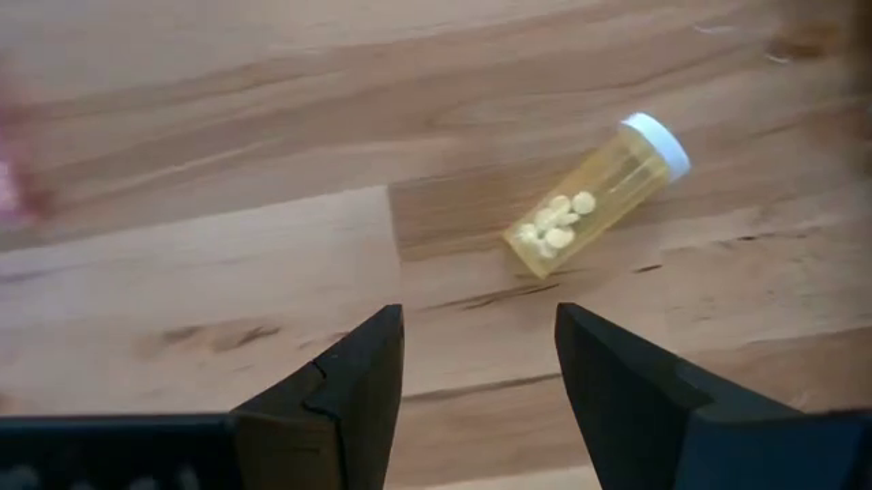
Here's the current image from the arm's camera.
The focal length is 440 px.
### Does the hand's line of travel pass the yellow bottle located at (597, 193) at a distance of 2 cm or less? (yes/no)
No.

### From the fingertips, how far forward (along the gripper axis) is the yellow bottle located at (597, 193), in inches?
2.7 in.

